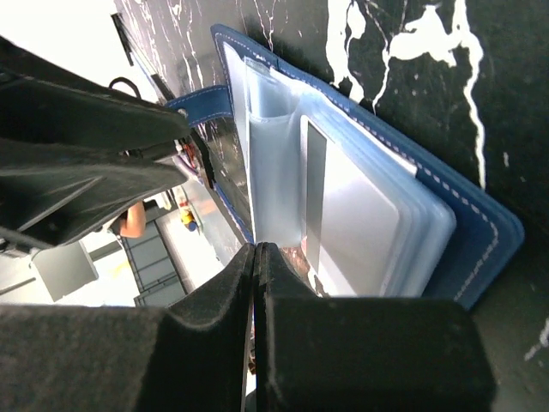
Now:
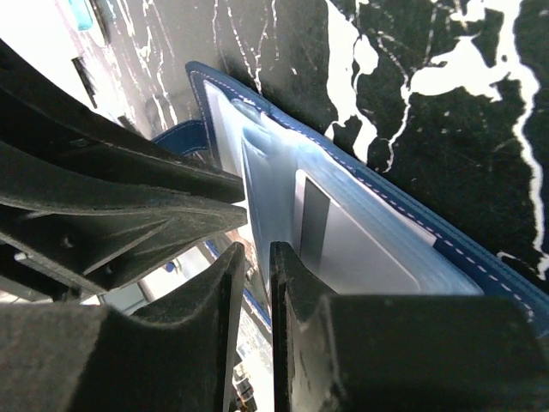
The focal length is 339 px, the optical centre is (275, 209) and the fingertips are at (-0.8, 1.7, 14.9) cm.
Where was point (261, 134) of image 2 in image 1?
[268, 85]
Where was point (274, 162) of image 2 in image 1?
[279, 112]
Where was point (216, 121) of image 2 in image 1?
[232, 79]
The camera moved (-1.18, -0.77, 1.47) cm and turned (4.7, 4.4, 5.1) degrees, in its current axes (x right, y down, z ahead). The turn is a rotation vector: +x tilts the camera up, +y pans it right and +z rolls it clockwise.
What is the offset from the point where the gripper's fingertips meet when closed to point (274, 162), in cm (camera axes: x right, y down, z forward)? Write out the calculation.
Same point in image 1: (279, 112)
Lens distortion: small
Without the rotation = (279, 112) rotated by (-4.7, -4.4, -5.1) degrees = (246, 142)
Shift in x = 246 − 274 = -28 px
Pixels from centre = 246 − 275 = -29 px
Depth = (focal length × move right − pixels from centre × move ahead) / shift = (339 × (-1.18) − (-29) × 1.47) / (-28) = (-400.02 − (-42.63)) / (-28) = -357.39 / (-28) = 12.8 cm
Right of the camera = (x − centre x) × depth / focal length = (274 − 275) × 12.8 / 339 = 0.0 cm
Down from the camera = (y − centre y) × depth / focal length = (162 − 209) × 12.8 / 339 = -1.8 cm
Offset = (right, down, depth) − fingertips = (0.0, -1.8, 12.8) − (-0.8, 1.7, 14.9) = (0.8, -3.5, -2.1) cm
Between the fingers? no
